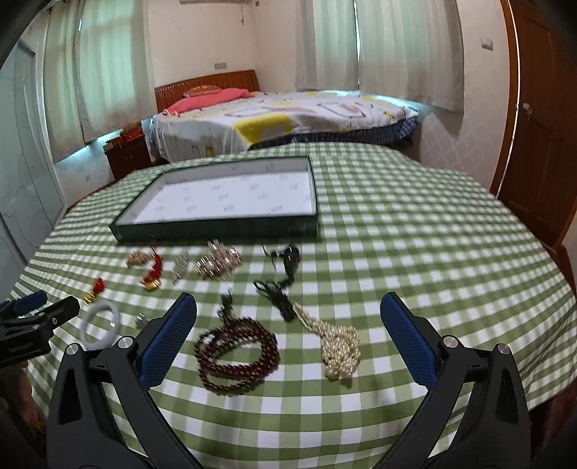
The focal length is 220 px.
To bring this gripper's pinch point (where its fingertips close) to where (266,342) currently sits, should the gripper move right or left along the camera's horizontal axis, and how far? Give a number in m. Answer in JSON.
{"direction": "left", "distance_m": 0.020}

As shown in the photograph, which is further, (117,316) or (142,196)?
(142,196)

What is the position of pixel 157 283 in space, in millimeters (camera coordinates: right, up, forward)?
(-154, -60, 223)

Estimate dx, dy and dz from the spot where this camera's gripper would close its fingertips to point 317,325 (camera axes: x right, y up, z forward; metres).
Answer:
(0.024, -0.043, 0.049)

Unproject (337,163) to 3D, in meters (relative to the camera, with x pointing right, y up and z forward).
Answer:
(0.105, 0.147, 0.456)

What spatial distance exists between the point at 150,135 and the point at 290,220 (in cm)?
254.6

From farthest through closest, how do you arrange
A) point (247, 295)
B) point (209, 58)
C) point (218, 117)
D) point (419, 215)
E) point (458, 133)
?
point (209, 58) → point (458, 133) → point (218, 117) → point (419, 215) → point (247, 295)

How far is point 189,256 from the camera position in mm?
264

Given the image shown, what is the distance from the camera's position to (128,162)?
173.6cm

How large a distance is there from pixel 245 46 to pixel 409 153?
2561mm

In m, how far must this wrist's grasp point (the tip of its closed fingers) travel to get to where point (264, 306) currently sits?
0.08

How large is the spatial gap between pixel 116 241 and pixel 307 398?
37.1cm

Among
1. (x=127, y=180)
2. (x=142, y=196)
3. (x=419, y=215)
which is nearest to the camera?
(x=419, y=215)

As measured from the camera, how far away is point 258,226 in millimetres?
268

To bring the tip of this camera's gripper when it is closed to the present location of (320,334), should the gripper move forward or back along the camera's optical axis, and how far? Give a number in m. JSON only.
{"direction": "forward", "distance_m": 0.044}

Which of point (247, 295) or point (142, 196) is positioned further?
point (142, 196)

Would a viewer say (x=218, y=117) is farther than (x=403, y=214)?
Yes

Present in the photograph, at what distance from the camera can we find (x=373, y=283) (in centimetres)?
21.3

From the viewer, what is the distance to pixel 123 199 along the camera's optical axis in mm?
436

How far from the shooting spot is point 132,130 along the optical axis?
5.493ft

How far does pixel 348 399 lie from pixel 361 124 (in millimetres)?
1156

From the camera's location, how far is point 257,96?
220.0 centimetres

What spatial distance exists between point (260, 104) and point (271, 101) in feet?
0.60

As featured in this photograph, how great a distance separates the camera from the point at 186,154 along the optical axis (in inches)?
43.21

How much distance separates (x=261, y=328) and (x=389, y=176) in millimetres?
382

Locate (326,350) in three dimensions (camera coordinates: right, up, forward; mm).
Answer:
(30, -93, 156)

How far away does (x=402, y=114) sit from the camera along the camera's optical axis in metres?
1.23
